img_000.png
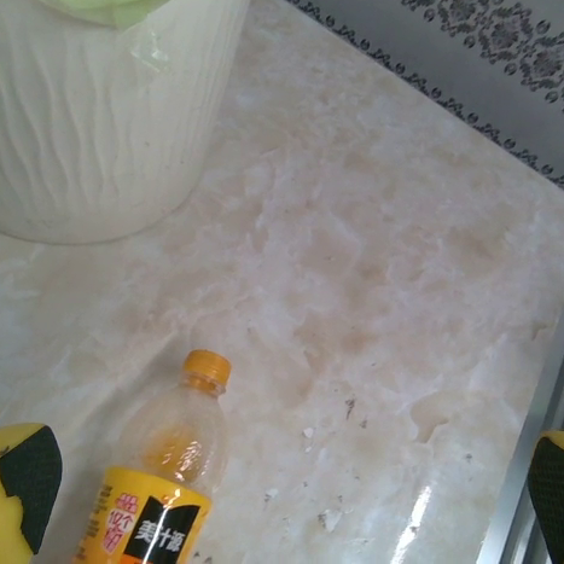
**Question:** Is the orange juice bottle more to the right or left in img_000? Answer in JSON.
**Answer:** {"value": "left"}

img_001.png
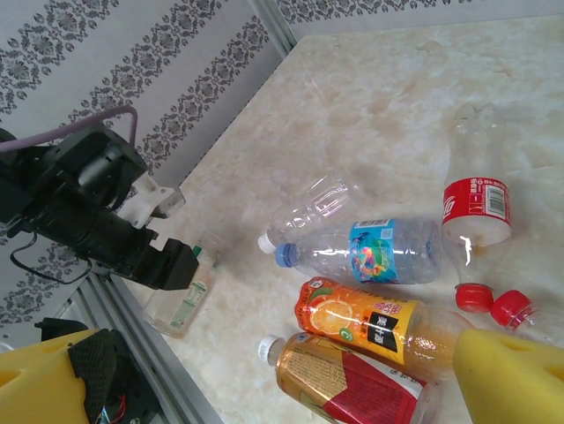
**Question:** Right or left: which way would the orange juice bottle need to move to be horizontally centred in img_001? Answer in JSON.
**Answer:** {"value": "left"}

